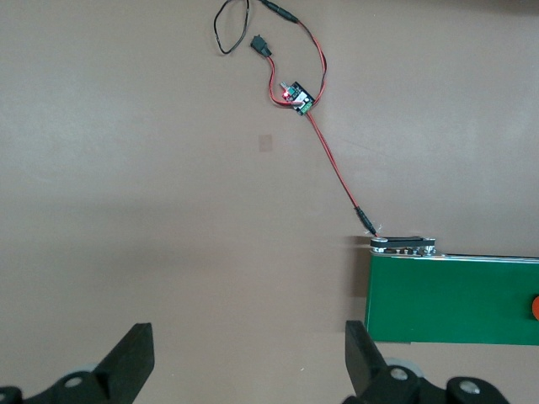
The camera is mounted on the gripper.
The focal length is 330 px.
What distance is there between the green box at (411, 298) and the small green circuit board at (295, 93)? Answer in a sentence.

My estimate is 400 mm.

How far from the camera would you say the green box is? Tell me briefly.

Estimated at 547 mm.

